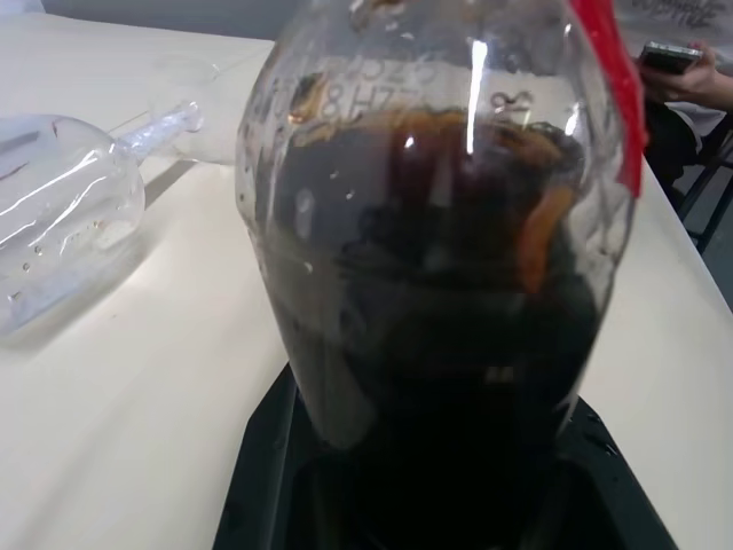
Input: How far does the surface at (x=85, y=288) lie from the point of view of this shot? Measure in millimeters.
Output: 196mm
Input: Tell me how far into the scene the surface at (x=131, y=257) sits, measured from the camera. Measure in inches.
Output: 8.5in
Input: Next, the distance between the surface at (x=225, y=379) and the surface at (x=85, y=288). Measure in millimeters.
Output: 85mm
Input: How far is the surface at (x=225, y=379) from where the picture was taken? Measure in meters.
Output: 0.164m
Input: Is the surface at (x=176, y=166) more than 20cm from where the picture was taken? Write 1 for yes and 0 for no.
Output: 1
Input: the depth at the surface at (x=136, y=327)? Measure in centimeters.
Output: 18.5cm
